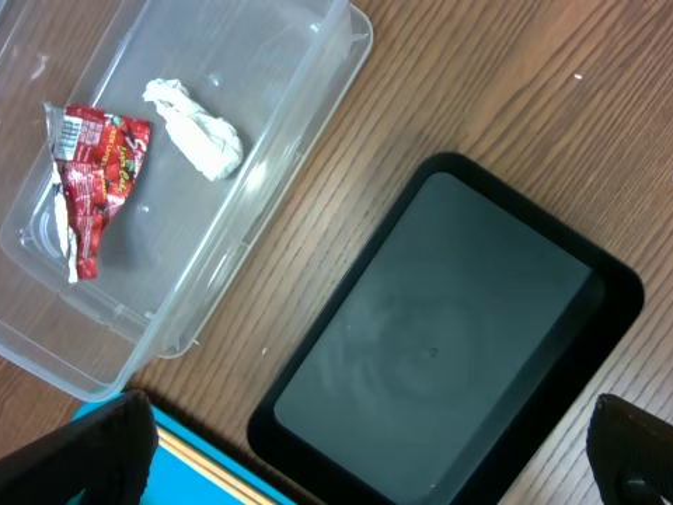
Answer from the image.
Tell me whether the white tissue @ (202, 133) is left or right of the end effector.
Left
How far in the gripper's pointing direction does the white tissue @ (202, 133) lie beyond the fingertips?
270 millimeters
